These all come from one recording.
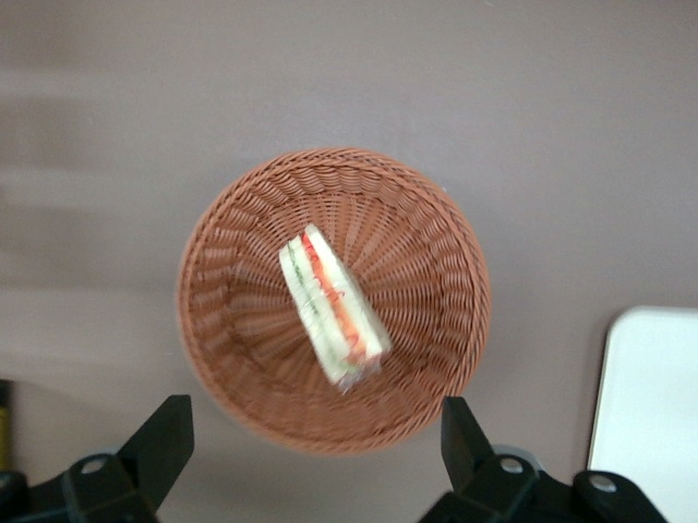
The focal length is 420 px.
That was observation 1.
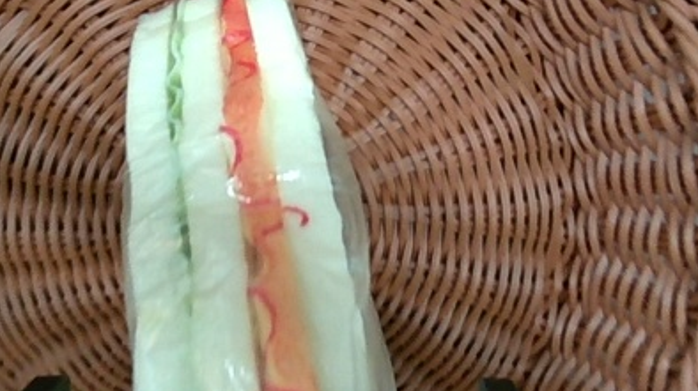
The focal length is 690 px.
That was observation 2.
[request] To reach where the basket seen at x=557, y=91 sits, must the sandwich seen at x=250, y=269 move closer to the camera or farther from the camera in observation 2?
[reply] farther
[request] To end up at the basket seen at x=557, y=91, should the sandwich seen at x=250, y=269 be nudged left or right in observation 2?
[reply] right
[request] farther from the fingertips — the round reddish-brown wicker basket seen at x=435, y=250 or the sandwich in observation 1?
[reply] the round reddish-brown wicker basket
